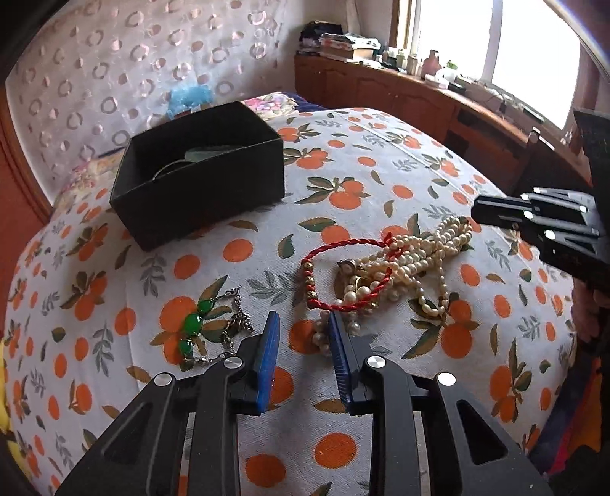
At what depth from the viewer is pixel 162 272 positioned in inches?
5.79

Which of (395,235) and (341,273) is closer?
(341,273)

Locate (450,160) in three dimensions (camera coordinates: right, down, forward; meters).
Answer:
(0.205, -0.140, 0.263)

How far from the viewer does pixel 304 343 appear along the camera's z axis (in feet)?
0.41

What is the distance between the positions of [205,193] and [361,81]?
1.62m

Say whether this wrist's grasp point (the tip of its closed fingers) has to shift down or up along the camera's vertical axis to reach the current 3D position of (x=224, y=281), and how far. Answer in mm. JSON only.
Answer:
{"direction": "up", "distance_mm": 21}

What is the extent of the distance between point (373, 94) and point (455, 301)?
61.21 inches

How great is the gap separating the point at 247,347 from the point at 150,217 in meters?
0.12

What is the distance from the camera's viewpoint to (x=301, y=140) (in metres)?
0.26

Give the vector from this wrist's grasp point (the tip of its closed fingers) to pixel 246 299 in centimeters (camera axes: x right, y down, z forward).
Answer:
(-3.6, -1.1, 0.8)

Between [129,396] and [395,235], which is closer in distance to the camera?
[129,396]

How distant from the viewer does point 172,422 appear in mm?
50

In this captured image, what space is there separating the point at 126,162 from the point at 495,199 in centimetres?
31.2

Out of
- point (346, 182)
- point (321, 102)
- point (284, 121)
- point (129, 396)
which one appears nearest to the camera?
point (129, 396)

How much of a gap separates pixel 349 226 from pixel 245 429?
15.3 centimetres

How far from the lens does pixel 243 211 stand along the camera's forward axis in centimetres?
18.1

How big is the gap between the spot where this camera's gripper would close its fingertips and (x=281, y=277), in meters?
0.03

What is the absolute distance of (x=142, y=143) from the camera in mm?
180

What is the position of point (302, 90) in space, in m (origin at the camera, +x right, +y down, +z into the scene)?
(-0.021, -1.528, 1.719)

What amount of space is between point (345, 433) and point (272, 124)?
33.9 centimetres

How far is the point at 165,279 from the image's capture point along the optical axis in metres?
0.14

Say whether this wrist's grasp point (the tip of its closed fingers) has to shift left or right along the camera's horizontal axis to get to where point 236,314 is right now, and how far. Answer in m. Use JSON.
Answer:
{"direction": "left", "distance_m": 0.040}

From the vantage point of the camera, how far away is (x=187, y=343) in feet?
0.39

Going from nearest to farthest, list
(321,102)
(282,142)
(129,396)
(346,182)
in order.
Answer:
1. (129,396)
2. (282,142)
3. (346,182)
4. (321,102)

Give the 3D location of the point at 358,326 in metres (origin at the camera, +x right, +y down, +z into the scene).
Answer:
(0.031, 0.038, 0.128)

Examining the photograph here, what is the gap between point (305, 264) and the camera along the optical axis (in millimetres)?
149

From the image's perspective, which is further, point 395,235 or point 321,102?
point 321,102
